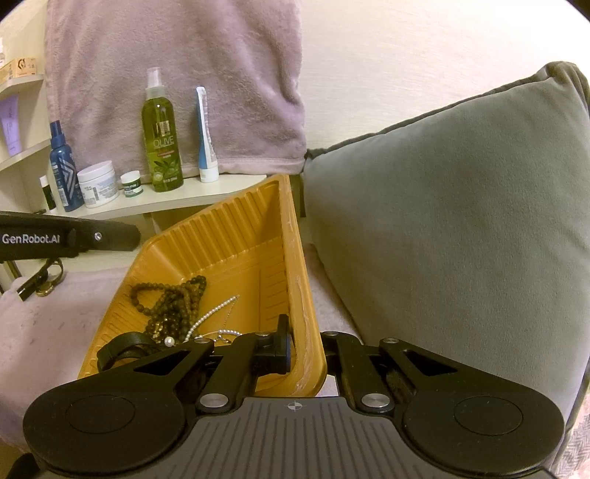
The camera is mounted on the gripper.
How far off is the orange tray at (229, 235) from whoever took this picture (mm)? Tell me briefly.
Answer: Close to 320 millimeters.
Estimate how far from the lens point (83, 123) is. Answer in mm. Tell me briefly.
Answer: 294 millimeters.
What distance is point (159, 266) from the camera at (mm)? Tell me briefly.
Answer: Roughly 311 millimeters.
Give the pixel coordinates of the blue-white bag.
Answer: I can't see the blue-white bag here.
